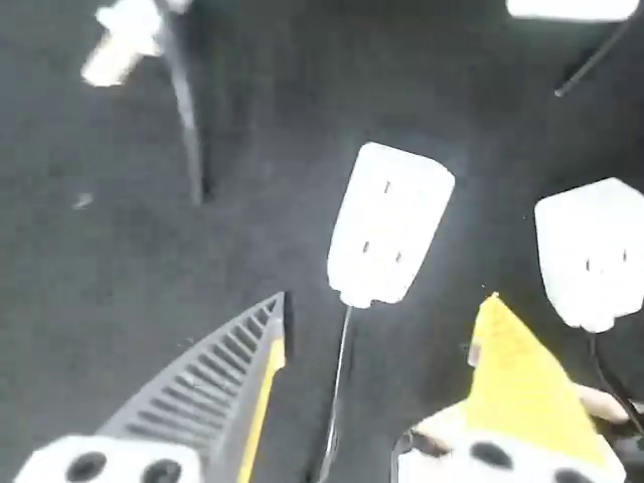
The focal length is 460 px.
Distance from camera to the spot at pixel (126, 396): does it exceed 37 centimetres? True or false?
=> False.
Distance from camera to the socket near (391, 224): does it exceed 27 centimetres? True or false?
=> False.
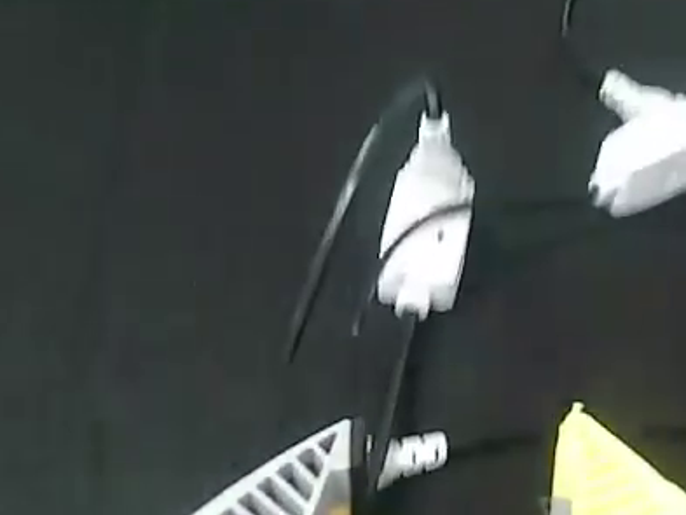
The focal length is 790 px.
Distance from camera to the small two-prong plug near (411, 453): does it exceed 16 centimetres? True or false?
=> True.
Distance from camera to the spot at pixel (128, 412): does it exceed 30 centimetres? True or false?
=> False.
